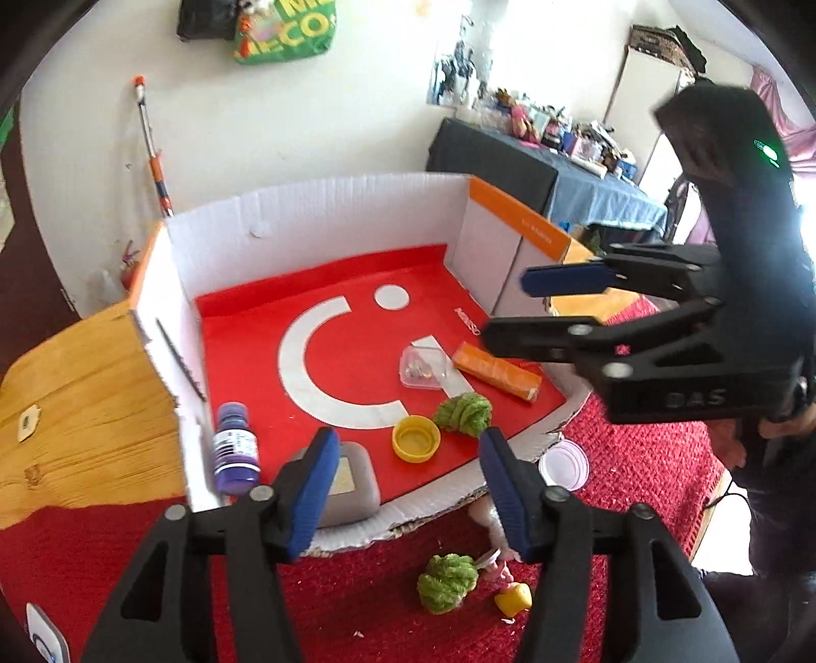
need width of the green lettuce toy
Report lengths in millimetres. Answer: 37
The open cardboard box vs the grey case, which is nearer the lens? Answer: grey case
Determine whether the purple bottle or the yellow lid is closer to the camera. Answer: purple bottle
